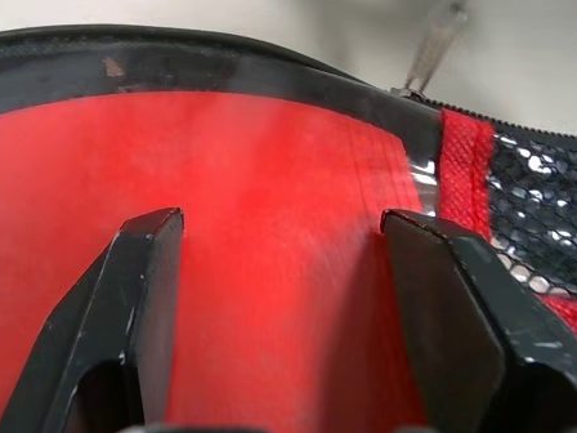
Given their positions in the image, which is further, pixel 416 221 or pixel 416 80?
pixel 416 80

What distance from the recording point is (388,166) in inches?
4.87

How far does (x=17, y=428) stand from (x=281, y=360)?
5.0 centimetres

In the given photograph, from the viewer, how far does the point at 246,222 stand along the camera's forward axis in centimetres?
11.0

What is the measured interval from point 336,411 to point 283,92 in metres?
0.076

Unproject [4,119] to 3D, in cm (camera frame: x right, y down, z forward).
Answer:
(-6.8, -2.3, 11.3)

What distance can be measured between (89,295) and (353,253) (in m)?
0.058

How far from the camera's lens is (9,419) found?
2.18 inches

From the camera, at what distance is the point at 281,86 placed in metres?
0.129

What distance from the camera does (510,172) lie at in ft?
0.404

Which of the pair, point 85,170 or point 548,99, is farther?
point 548,99

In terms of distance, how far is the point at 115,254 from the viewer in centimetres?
7.5

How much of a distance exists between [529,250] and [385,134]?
1.66 inches

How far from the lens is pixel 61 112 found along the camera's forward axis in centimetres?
11.8

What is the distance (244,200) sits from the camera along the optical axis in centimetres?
11.3

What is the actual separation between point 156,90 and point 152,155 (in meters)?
0.020

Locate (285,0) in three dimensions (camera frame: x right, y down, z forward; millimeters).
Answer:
(-1, -84, 193)

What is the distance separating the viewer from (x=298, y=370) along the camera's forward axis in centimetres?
9.4

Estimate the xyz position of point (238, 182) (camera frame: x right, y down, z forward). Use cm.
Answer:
(-1.1, -0.8, 11.5)

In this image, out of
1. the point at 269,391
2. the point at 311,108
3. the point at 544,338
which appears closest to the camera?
the point at 544,338

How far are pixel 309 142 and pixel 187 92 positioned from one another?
0.034 metres

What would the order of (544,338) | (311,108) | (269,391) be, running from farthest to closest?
(311,108), (269,391), (544,338)

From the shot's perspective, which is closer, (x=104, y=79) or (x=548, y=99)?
(x=104, y=79)
